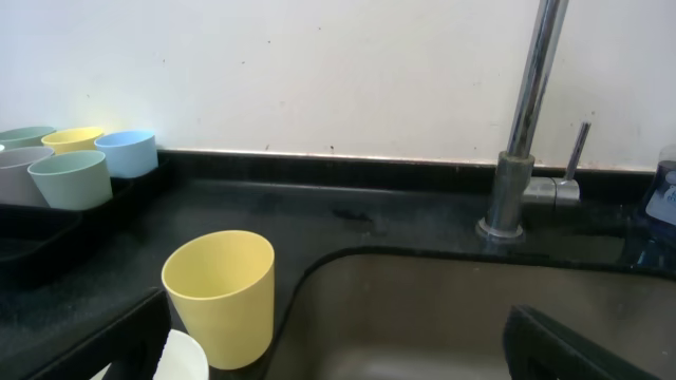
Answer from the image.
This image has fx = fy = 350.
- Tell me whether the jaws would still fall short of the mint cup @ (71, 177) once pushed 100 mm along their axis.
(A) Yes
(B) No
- (A)
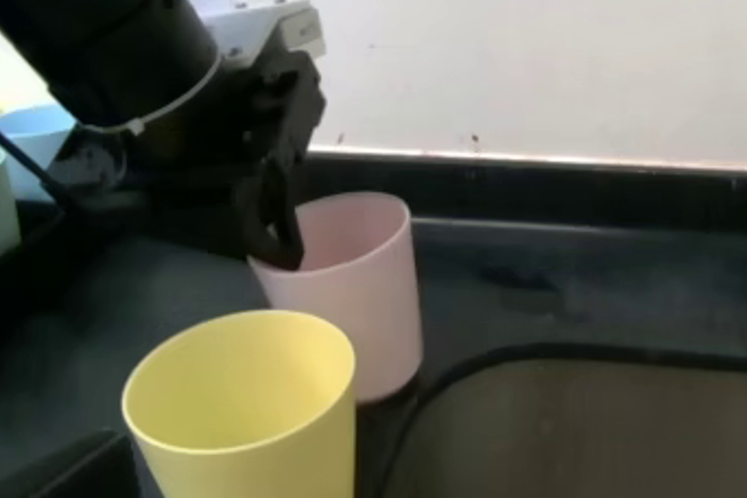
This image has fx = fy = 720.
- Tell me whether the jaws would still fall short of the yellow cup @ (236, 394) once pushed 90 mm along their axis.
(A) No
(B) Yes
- (B)
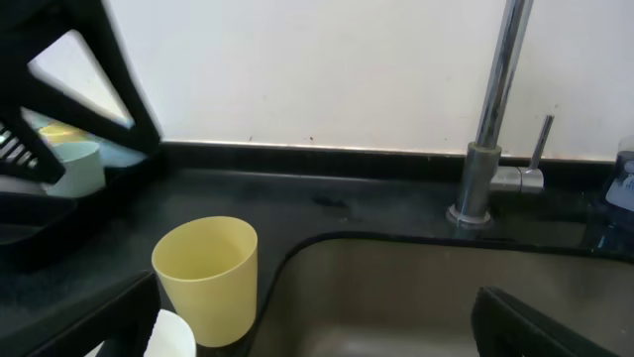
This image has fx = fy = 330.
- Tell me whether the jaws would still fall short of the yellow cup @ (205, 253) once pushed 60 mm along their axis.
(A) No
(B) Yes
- (B)
